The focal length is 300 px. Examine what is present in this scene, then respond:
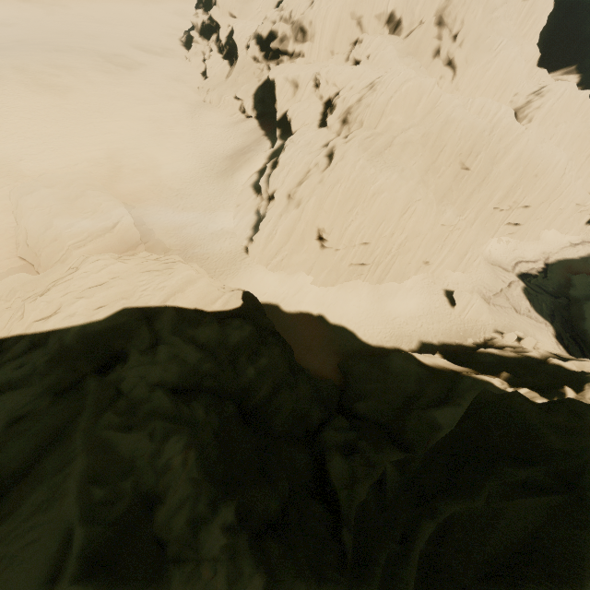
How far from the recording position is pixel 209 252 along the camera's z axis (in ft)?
99.0

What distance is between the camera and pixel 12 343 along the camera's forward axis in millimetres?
12227

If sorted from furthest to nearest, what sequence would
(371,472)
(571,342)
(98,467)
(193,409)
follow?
1. (571,342)
2. (371,472)
3. (193,409)
4. (98,467)

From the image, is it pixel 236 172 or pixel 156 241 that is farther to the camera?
pixel 236 172

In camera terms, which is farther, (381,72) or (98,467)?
(381,72)

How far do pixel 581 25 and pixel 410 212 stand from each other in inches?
1818

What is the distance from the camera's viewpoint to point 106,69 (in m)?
45.8

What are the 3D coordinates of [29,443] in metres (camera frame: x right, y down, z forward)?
(-9.07, 5.08, 10.06)

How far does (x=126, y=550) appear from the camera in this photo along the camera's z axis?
329 inches

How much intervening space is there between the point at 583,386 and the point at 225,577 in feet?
75.5

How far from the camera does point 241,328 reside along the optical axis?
52.4 feet

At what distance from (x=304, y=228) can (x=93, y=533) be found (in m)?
25.6

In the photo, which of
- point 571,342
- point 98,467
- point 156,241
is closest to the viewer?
point 98,467

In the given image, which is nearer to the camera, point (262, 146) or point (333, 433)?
point (333, 433)

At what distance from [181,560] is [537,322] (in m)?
40.5

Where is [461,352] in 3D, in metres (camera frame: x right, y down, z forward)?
(16.64, 5.76, 29.50)

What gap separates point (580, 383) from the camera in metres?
19.3

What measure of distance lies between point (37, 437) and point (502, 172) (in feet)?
151

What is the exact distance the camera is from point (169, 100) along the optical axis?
4569 centimetres

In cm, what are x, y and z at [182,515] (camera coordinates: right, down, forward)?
(-354, 698, 933)

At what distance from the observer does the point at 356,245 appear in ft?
94.7

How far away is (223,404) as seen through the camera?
13141mm

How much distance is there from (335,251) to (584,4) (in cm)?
5363
